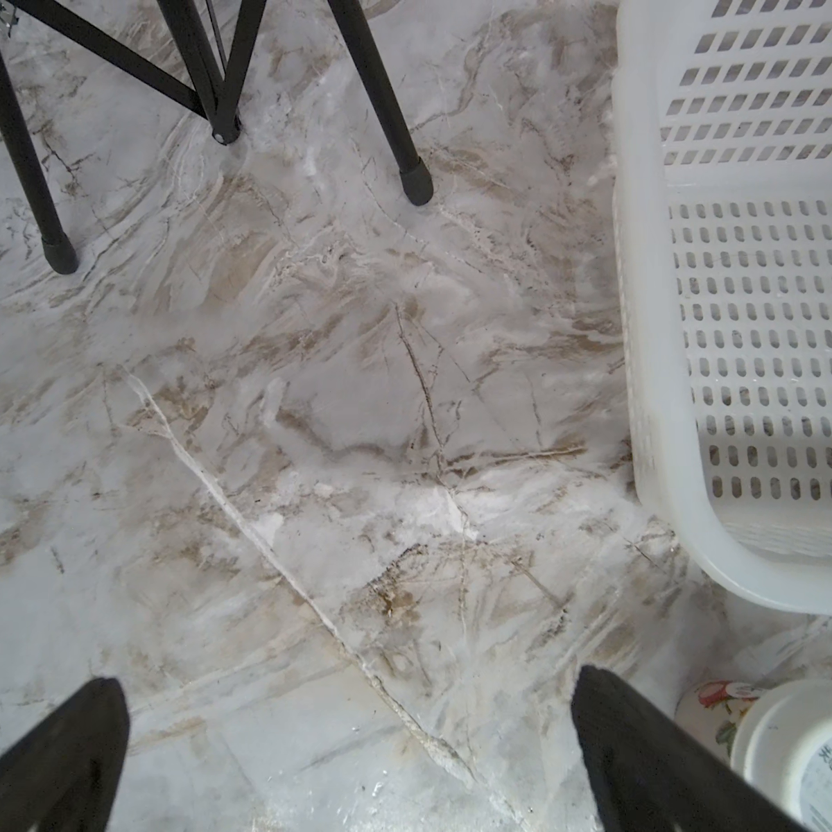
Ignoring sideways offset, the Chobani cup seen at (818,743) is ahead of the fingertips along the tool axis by 3.5cm.
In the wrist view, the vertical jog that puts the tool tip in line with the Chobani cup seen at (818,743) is 7.4cm down.
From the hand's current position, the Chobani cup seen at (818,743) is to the right.
